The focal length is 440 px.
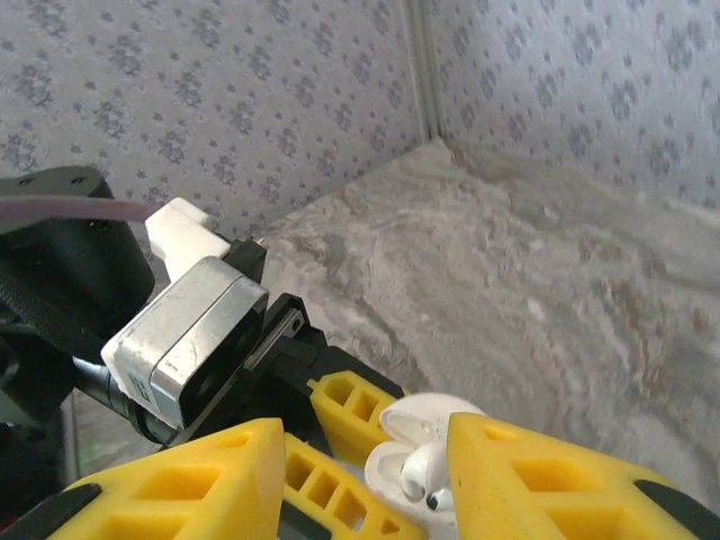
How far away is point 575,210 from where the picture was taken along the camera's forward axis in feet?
1.822

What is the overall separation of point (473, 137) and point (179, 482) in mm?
834

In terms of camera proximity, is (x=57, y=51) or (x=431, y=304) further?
(x=57, y=51)

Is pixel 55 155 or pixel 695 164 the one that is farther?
pixel 55 155

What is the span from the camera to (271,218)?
0.781 meters

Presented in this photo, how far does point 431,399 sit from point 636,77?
55.2 cm

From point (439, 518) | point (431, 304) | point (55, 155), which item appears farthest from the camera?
point (55, 155)

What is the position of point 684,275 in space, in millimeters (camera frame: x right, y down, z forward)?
(319, 6, 431)

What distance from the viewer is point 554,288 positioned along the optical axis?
0.460 metres

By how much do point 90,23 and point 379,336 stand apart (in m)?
0.522

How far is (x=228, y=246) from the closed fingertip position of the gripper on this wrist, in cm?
8.5

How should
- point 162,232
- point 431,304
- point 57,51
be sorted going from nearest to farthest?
point 162,232
point 431,304
point 57,51

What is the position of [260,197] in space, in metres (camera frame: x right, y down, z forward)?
(-0.175, -0.123, 0.754)

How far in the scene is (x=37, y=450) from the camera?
43.2 cm

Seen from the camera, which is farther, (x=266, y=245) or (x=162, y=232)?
(x=266, y=245)

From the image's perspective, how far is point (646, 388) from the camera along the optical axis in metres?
0.349

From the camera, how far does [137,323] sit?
0.124 meters

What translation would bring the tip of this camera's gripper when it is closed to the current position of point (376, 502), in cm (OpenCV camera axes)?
(0.3, 3.8, 4.5)

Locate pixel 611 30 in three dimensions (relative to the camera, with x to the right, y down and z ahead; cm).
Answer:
(29.6, -28.4, 51.7)

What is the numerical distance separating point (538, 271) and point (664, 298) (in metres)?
0.120

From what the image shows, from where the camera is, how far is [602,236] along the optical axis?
50.5 centimetres

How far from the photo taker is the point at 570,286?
457mm

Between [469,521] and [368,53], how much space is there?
0.791 m

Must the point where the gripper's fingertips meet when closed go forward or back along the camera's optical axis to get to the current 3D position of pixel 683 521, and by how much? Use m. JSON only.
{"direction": "back", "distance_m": 0.040}

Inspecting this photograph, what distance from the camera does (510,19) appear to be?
2.059ft

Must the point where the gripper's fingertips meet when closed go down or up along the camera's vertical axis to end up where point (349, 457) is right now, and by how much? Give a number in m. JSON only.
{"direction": "down", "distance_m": 0.037}

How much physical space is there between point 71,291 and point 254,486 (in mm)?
149
